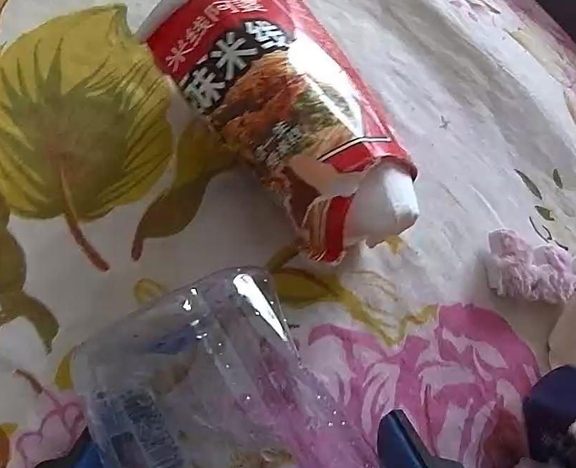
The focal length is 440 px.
### ok so the spot at pixel [66, 277] and the spot at pixel [361, 19], which one is further away from the camera in this shot
The spot at pixel [361, 19] is further.

### From the camera, how far is the spot at pixel [149, 106]? Roughly is fine.
Its depth is about 15 cm.

### Which object has the greater depth, the spot at pixel [0, 63] or the spot at pixel [190, 403]?
The farther one is the spot at pixel [0, 63].

### How far is the spot at pixel [214, 258] from the spot at pixel [0, 63]? Roughly is fine.
Estimated: 12 cm.

### Give me the range from the camera to the spot at pixel [214, 258]. Roughly is fine.
It's 13 cm away.

